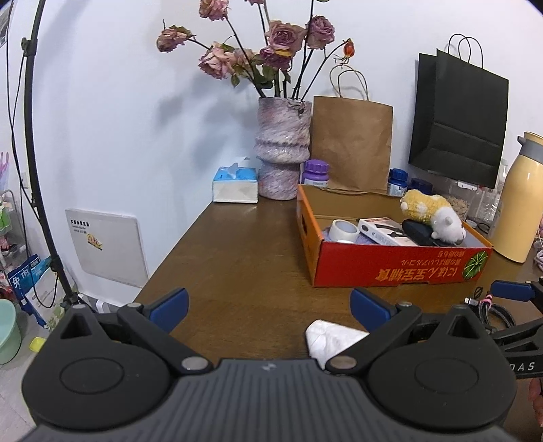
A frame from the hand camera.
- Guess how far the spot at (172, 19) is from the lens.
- Approximately 512 millimeters.
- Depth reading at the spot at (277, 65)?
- Approximately 415 millimeters.
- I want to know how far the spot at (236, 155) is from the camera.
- Approximately 686 millimeters.
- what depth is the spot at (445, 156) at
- Approximately 499 millimeters.
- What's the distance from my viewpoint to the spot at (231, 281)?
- Approximately 327 millimeters.
